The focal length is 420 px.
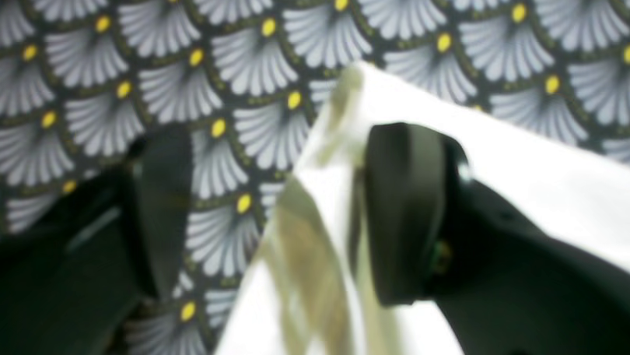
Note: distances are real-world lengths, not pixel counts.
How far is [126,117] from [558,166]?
0.151m

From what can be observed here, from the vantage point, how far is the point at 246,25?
5.98 inches

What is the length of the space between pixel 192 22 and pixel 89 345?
117 millimetres

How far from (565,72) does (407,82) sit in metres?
0.054

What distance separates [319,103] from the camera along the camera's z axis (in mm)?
150

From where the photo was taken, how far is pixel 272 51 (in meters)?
0.151

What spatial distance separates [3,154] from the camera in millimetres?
144

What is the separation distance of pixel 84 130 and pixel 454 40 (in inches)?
5.35

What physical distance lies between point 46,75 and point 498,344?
0.164 meters

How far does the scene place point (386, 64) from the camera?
0.498ft

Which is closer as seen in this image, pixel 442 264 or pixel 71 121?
pixel 442 264

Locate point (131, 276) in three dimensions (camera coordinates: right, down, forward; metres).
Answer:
(-0.039, 0.021, 0.086)

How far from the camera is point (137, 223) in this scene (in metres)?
0.082

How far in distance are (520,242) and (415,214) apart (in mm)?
20

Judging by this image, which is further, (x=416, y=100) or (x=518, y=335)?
(x=416, y=100)

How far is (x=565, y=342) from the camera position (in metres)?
0.064

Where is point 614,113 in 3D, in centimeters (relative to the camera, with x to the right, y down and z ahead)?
(10.1, -2.2, 15.0)

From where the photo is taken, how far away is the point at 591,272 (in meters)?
0.062

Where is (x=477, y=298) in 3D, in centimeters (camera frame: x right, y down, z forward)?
(2.9, 2.2, 7.9)

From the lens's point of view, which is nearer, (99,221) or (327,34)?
(99,221)

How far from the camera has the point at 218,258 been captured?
14.2 cm
